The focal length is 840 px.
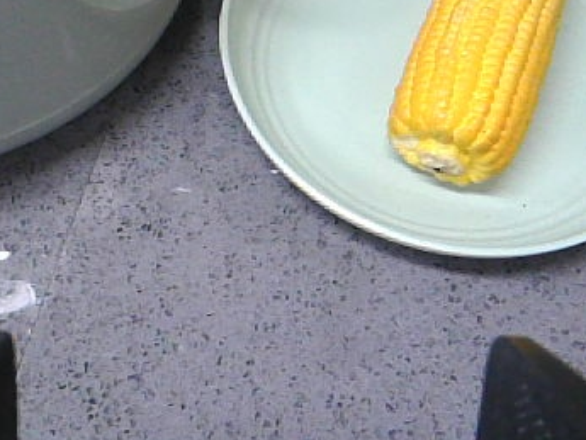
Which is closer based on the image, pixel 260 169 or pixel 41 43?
pixel 41 43

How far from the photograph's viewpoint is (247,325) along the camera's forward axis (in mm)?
314

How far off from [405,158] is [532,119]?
0.206ft

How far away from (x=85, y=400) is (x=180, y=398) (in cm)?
3.3

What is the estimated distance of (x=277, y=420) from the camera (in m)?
0.300

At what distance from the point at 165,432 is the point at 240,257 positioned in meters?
0.071

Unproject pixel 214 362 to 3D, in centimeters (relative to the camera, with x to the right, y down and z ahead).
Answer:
(-2.8, 5.2, 30.7)

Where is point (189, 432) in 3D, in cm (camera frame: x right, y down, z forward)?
(-3.6, 7.4, 29.6)

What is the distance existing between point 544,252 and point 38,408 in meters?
0.198

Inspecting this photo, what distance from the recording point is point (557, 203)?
0.337m

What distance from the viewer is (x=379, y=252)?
0.330m

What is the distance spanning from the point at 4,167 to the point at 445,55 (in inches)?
7.03

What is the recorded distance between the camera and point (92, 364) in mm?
303

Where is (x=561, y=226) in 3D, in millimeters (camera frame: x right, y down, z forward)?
(101, 2, 323)

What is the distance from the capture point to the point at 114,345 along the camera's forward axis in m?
0.307

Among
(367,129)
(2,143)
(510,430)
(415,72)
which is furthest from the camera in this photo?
(367,129)

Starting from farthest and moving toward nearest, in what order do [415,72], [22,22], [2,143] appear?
[415,72] > [2,143] > [22,22]

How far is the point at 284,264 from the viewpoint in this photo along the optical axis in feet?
1.067

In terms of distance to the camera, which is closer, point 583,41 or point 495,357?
point 495,357

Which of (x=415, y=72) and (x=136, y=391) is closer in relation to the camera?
(x=136, y=391)

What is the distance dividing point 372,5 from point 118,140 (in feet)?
0.423

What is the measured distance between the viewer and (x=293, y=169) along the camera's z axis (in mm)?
313

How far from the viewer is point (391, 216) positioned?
322mm
